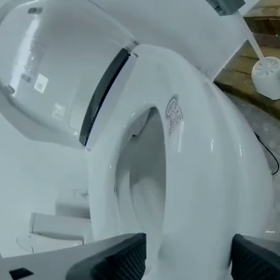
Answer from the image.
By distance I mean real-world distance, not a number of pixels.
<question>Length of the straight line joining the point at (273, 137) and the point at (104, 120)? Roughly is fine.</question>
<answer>The distance is about 57 centimetres.</answer>
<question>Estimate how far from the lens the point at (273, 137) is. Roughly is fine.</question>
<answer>Looks like 36 centimetres.</answer>
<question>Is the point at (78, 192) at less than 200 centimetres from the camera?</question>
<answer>Yes</answer>
